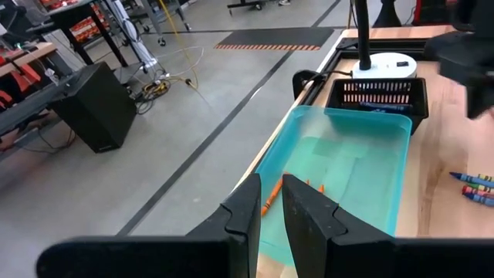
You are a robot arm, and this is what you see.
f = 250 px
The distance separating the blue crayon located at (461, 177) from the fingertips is 0.366 m.
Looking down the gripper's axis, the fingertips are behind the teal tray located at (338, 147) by 0.316 m.
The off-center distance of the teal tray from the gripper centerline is 0.146 m right.
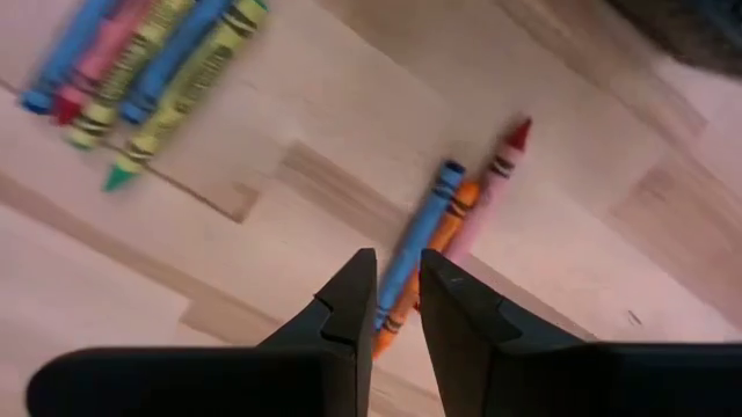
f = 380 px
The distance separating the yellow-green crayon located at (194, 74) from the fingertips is 0.097 m.
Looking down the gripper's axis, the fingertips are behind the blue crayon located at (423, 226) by 0.045 m.
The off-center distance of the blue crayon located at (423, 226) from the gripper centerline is 0.012 m right.
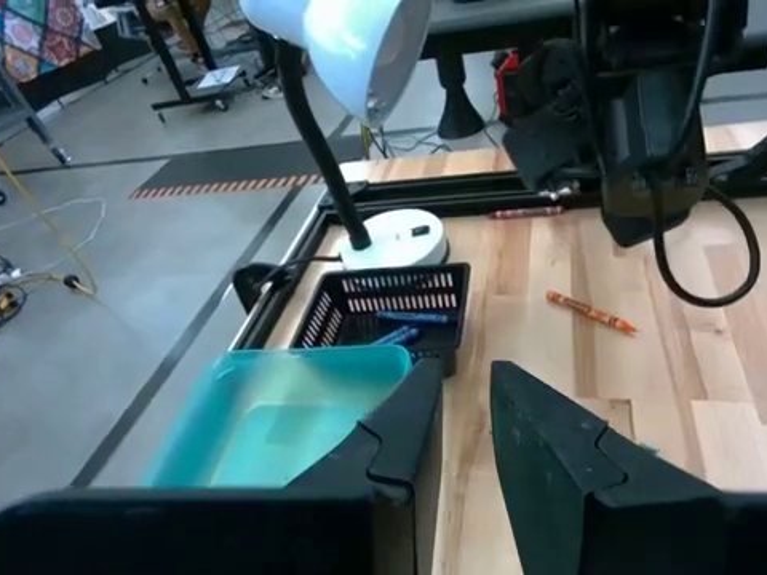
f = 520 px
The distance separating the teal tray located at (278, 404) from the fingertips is 0.408 m.
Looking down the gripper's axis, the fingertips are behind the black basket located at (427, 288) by 0.393 m.
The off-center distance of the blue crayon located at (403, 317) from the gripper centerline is 0.029 m left.
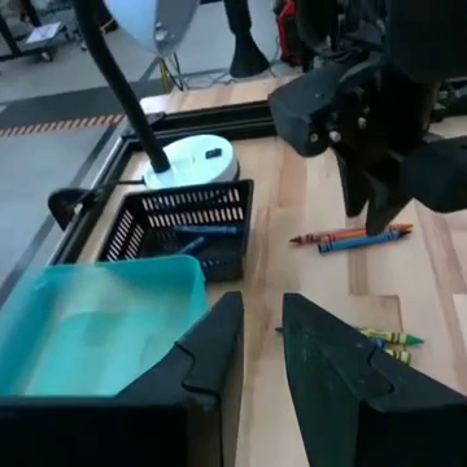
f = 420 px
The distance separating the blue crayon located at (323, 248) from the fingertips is 0.329 m.
